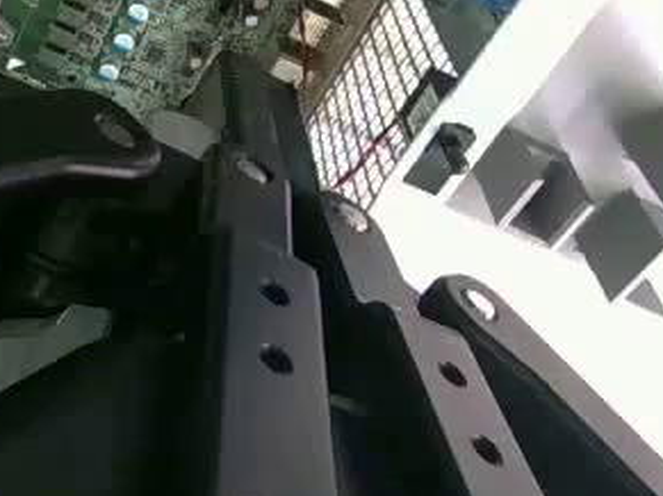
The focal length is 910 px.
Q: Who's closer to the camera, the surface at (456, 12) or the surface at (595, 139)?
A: the surface at (456, 12)
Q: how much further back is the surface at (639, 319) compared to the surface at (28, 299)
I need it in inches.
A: 15.3 inches
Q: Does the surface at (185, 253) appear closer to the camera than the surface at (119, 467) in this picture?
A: no
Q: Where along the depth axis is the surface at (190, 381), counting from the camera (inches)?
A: 3.4 inches
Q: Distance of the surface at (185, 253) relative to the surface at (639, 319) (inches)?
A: 16.7 inches
